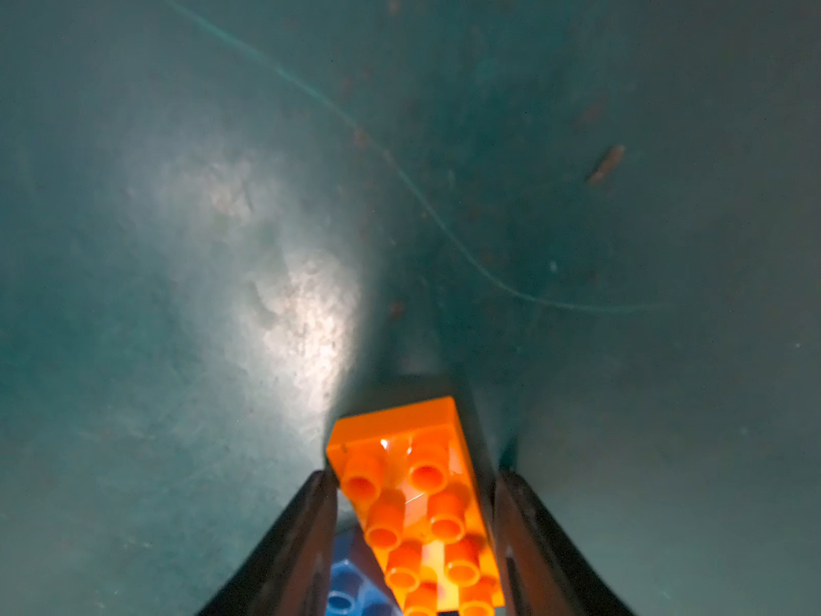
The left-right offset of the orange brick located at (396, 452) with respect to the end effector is 0.2 inches left.
